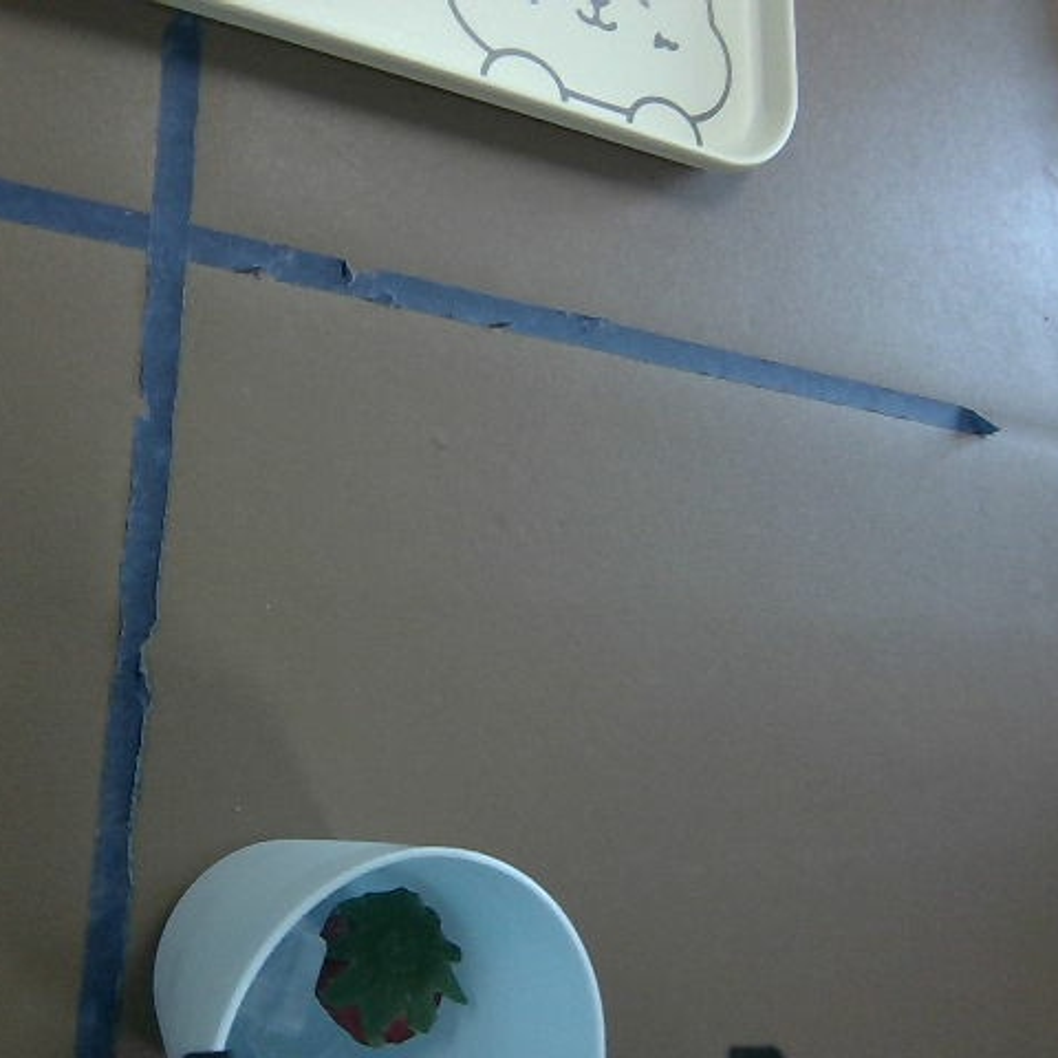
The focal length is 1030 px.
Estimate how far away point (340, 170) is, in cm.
28.1
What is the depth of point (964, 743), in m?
0.368
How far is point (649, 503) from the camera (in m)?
0.316
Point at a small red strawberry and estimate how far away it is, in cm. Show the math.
Pixel: (386, 975)
Edge pixels: (325, 1006), (440, 929)
Apparent span = sqrt((440 - 325)^2 + (1006 - 929)^2) = 138 px
Physical span: about 3.1 cm
Distance = focal length * physical span / apparent span = 1030 * 3.1 / 138 = 23.1 cm
